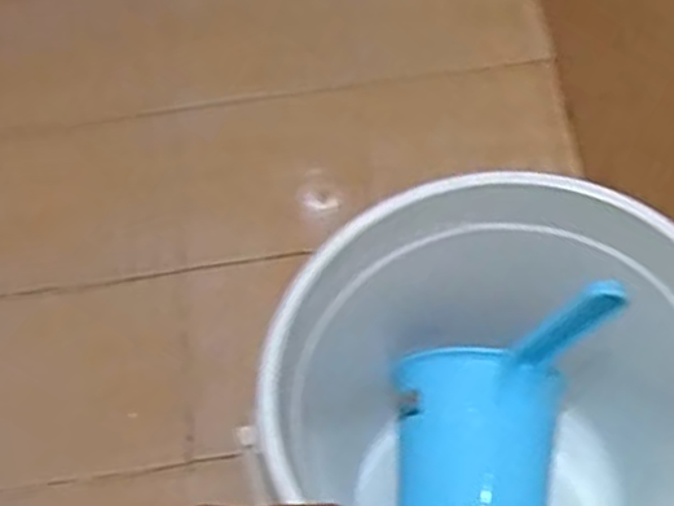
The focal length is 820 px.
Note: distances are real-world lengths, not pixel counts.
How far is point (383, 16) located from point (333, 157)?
0.216 metres

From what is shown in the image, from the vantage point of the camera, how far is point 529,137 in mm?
878

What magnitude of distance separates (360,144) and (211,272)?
0.694 ft

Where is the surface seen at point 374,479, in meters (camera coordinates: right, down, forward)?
(0.034, 0.206, 0.726)

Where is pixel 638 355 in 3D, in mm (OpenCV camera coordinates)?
(256, 86, 673)

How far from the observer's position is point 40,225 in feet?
2.898

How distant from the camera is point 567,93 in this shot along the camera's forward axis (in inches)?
35.31

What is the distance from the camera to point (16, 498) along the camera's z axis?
753 millimetres

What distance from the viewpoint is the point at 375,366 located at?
2.191 feet

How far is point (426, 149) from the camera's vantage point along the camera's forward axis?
2.923 feet

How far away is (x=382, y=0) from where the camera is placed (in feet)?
3.414

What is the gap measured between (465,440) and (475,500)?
4.6 centimetres

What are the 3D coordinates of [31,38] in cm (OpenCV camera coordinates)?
(-37.0, -25.4, 111.9)

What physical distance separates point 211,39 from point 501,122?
1.182 feet

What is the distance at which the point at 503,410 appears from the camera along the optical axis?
0.601 metres

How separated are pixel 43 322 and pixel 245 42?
15.78 inches

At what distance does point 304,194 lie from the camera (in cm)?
88.2
